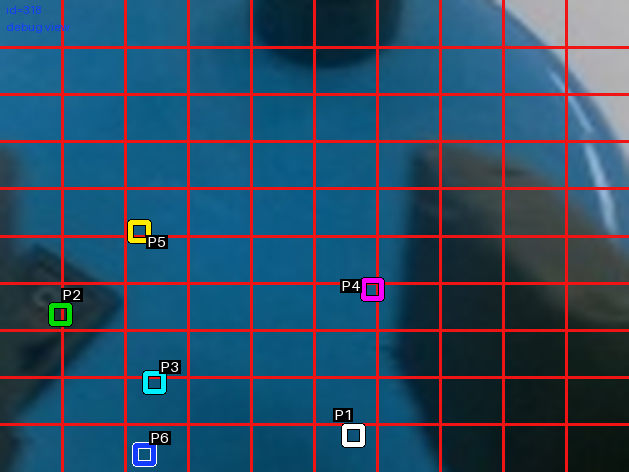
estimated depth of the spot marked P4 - 146mm
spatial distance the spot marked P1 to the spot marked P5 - 41mm
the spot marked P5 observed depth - 146mm
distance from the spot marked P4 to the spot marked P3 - 33mm
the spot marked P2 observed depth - 136mm
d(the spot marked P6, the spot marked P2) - 23mm
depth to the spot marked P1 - 133mm
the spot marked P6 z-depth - 127mm
